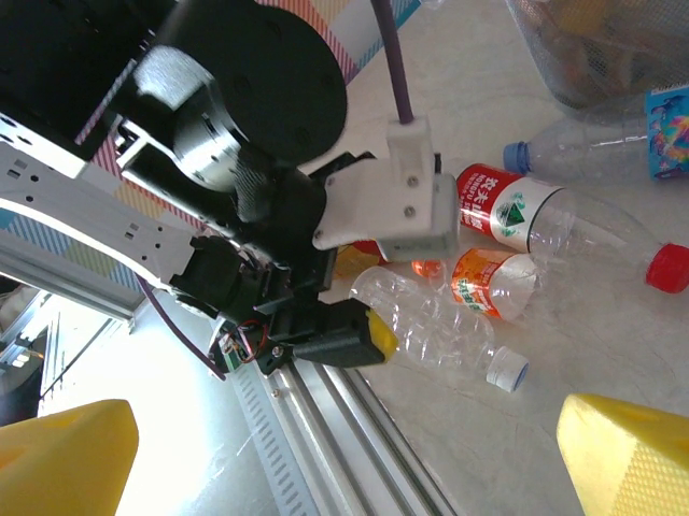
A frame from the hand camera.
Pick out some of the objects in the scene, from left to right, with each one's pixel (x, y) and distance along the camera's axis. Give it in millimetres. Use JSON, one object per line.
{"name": "clear plastic bottle", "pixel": [434, 331], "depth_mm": 406}
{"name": "clear plastic bottle", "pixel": [508, 286], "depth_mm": 332}
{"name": "clear plastic bottle", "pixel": [539, 218], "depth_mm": 334}
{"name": "mesh basket", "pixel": [588, 53], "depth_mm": 348}
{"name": "clear plastic bottle", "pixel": [592, 148], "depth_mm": 358}

